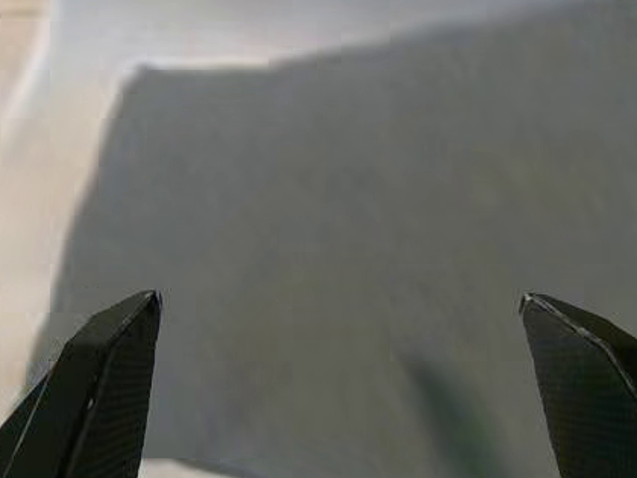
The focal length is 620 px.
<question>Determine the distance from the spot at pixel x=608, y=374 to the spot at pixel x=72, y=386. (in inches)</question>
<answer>approx. 2.8 inches</answer>
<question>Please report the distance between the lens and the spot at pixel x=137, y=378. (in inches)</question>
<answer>approx. 3.6 inches</answer>
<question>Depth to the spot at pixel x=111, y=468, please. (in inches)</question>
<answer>approx. 3.1 inches</answer>
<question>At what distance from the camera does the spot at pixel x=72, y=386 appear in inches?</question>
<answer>approx. 3.1 inches</answer>
